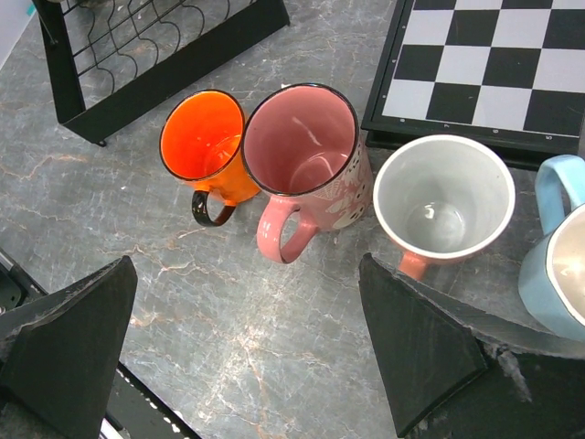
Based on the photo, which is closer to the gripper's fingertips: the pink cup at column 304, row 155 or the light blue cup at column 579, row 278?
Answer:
pink cup
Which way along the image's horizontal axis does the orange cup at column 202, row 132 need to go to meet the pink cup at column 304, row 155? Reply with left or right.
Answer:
right
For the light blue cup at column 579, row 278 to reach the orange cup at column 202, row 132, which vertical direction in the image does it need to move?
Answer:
up
